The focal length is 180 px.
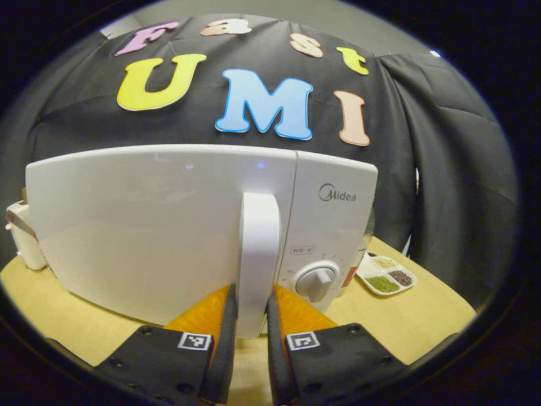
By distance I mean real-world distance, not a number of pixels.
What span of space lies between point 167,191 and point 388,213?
0.954 metres

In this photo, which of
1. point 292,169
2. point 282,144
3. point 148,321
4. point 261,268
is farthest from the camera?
point 282,144

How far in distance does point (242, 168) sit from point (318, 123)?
66.8cm

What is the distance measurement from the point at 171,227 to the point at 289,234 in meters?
0.088

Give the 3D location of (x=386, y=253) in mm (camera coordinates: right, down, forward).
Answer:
(382, 180, 475)

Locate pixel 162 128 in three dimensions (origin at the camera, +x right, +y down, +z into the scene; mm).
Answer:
(-357, -291, 481)

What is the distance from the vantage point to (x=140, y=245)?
0.372 ft

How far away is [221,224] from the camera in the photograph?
120 mm

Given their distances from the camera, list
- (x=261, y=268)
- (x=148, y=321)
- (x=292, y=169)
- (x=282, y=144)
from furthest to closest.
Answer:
(x=282, y=144), (x=148, y=321), (x=292, y=169), (x=261, y=268)

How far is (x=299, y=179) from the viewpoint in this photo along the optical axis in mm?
121

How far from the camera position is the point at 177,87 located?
0.455m

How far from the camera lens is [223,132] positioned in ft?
1.826

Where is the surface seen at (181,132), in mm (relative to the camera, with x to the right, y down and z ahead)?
(-293, -272, 509)

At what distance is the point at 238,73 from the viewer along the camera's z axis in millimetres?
517

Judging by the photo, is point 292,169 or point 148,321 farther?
point 148,321

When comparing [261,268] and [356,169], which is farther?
[356,169]

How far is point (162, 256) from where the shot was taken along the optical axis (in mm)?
119

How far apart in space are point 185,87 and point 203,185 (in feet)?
2.092

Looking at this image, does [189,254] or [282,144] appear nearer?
[189,254]

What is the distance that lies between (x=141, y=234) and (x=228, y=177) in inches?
3.38

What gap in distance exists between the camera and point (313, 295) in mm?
143

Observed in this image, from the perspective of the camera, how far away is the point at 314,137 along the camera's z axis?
651 mm

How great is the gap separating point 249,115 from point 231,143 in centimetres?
13.7
